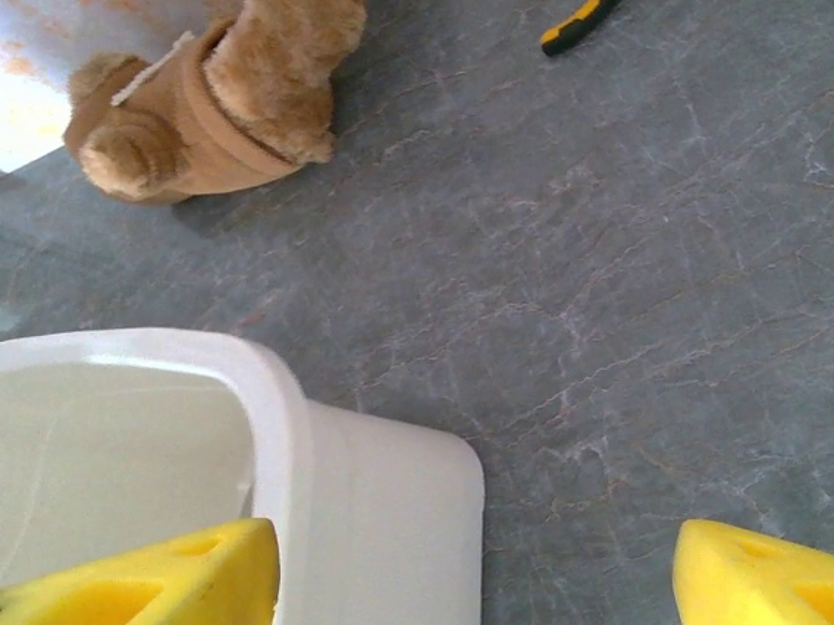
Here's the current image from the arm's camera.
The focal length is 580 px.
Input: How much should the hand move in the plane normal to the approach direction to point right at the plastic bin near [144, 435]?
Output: 19.1cm to the left, then 12.5cm down
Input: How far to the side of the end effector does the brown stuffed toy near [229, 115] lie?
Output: 15.8cm to the left
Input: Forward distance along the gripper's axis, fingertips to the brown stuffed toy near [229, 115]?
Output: 32.1cm
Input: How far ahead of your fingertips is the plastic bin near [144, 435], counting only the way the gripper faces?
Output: 20.0cm
